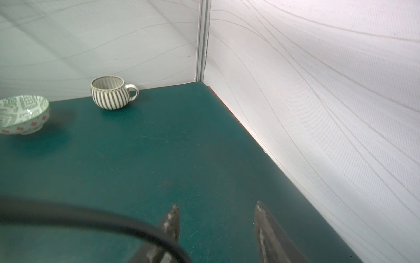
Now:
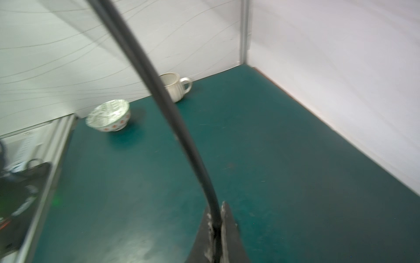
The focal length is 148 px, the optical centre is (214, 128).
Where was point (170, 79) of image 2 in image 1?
[113, 83]
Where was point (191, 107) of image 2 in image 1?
[136, 117]
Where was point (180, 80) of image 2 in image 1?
[126, 86]
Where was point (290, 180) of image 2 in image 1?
[221, 198]
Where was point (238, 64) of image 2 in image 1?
[194, 80]
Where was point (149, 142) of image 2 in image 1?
[72, 152]
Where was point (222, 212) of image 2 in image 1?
on the gripper
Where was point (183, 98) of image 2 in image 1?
[128, 105]
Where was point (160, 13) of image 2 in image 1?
[110, 13]
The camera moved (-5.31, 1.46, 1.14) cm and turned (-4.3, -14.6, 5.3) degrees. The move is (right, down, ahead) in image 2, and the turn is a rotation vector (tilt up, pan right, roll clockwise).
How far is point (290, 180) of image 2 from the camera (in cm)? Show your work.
In image 1: (221, 198)
Lens distortion: small, but non-square pixels can throw off triangulation
Depth ≈ 34.1 cm
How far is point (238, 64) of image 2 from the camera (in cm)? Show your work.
In image 1: (194, 80)
Lens distortion: small, but non-square pixels can throw off triangulation
Depth ≈ 74.1 cm
